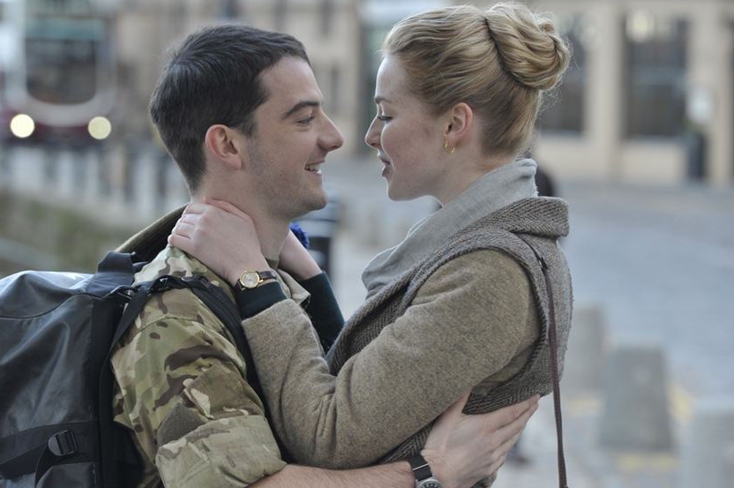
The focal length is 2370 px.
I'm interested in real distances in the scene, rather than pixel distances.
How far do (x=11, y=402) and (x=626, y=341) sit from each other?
11.3 m

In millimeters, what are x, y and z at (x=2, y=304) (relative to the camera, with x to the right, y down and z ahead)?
(-626, 103, 4060)

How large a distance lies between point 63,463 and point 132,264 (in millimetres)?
543

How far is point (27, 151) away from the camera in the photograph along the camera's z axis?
51.4m

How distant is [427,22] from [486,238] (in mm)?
409

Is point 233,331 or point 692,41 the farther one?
point 692,41

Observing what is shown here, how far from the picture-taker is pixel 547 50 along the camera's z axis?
420cm

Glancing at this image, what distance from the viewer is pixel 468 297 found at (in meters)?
3.92

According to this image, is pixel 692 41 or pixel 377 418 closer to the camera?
pixel 377 418

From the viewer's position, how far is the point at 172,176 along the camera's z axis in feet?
148

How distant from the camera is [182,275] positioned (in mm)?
4157

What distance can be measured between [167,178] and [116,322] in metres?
36.3

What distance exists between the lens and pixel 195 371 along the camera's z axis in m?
3.88

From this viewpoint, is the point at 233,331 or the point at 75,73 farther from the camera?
the point at 75,73

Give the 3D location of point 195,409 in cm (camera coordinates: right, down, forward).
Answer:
(-28, 27, 386)

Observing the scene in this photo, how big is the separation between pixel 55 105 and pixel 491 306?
54.9m

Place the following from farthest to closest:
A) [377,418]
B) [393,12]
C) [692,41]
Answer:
1. [393,12]
2. [692,41]
3. [377,418]

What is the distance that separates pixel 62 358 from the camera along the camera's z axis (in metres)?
3.95

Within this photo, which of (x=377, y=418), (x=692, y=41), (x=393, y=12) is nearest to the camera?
(x=377, y=418)

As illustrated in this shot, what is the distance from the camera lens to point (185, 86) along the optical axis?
4238 millimetres

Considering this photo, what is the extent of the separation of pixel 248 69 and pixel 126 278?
0.43m

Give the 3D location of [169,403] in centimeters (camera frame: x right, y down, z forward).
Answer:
(-32, 26, 387)

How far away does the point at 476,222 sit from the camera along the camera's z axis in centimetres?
420
